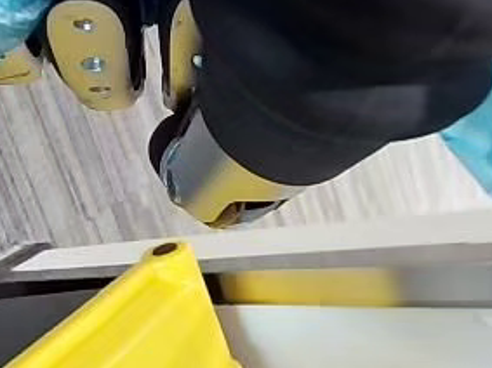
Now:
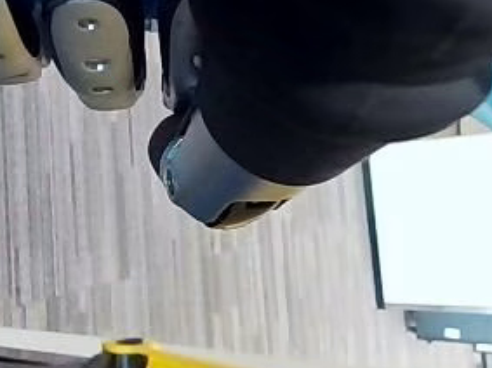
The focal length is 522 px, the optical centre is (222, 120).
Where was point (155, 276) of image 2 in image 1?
hidden
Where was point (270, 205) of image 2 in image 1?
on the gripper
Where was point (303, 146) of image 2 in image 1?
on the gripper
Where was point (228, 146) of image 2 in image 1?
on the gripper
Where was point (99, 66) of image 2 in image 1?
on the gripper
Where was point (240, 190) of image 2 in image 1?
on the gripper
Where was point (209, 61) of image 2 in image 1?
on the gripper
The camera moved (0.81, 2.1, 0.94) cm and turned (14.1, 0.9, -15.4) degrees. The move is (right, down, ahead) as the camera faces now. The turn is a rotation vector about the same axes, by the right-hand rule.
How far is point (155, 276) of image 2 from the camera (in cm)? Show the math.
Same point in image 1: hidden, so can't triangulate
Estimated depth ≈ 101.3 cm
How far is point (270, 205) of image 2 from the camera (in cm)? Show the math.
Same point in image 1: it moves with the camera, so can't triangulate
Estimated depth ≈ 10.2 cm
